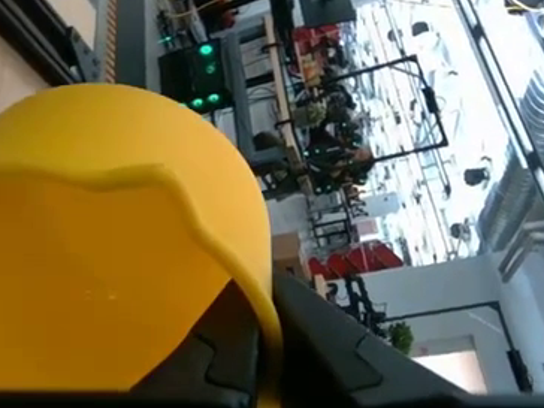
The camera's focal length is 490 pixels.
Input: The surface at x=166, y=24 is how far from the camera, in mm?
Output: 3871 mm
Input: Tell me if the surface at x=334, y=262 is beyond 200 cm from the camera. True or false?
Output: True
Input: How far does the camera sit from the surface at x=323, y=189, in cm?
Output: 389.8 cm
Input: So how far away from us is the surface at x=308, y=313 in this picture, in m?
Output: 0.082 m
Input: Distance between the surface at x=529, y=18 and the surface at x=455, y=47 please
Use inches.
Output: 25.4 in
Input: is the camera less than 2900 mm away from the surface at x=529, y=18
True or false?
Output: False
